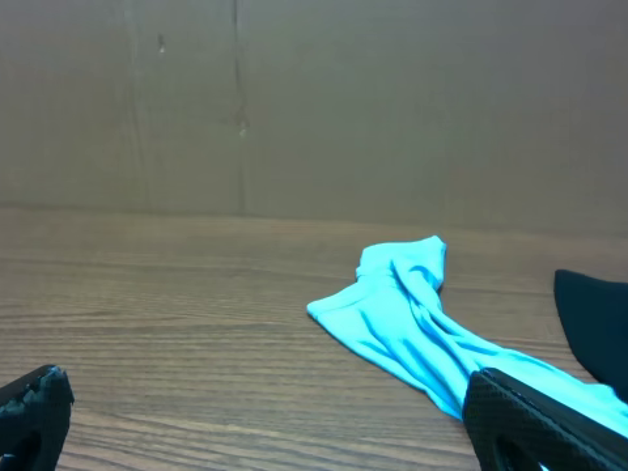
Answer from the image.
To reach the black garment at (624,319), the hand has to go right.
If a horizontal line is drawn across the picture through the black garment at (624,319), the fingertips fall below it.
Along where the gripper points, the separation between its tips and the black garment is 25.4 centimeters.
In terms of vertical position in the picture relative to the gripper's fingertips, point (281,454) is further down.
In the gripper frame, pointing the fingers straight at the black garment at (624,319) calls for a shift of 33.1 centimeters to the right and 16.4 centimeters down.
